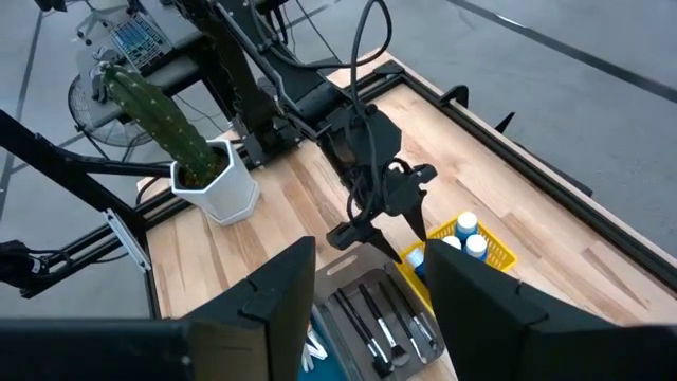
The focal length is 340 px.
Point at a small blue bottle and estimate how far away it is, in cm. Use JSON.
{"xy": [467, 229], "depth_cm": 50.5}
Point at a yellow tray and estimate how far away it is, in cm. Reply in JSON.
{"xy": [501, 258], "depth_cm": 52.6}
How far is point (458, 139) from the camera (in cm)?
73.2
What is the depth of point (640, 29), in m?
2.00
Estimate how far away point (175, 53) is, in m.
1.11
